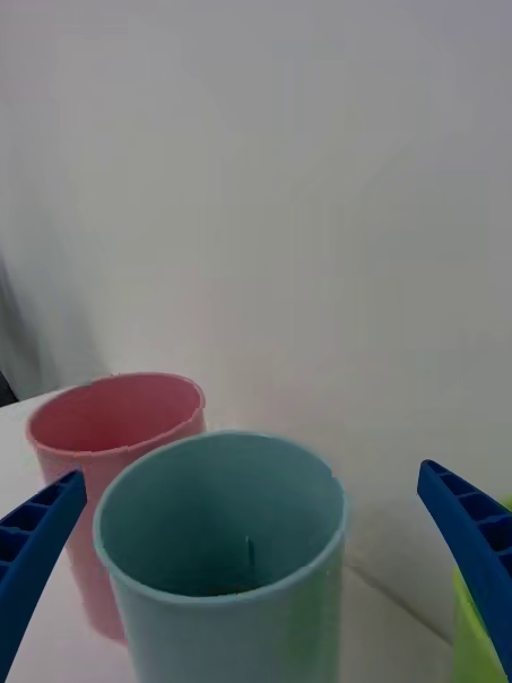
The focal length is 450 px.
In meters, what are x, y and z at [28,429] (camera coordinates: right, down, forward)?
(-0.200, 0.077, 0.385)

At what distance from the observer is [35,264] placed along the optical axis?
49.22 inches

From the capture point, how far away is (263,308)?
50.7cm

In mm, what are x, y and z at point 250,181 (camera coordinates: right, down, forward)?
(-6, -168, 470)

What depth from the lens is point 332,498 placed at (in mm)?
295

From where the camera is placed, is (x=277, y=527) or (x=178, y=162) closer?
(x=277, y=527)

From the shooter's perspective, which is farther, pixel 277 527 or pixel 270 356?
pixel 270 356

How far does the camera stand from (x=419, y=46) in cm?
30.3

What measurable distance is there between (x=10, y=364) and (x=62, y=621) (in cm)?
183.0

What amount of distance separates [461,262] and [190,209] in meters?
0.363

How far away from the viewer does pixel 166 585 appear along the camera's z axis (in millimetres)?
355

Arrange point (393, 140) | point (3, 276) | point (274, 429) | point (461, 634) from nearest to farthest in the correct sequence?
point (461, 634), point (393, 140), point (274, 429), point (3, 276)

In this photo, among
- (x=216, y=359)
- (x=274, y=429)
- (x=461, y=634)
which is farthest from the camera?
(x=216, y=359)

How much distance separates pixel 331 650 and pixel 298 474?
0.392ft

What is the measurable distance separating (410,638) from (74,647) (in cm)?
32.5

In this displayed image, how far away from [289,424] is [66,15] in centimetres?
72.3

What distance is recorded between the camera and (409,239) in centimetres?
34.4

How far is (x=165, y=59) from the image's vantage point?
20.94 inches

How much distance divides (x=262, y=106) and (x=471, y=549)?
16.85 inches

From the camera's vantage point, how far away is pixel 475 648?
0.636 ft

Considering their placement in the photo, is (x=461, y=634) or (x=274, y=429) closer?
(x=461, y=634)

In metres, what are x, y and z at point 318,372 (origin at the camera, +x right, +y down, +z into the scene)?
(0.064, 0.032, 0.463)

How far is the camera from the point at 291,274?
45.7 cm
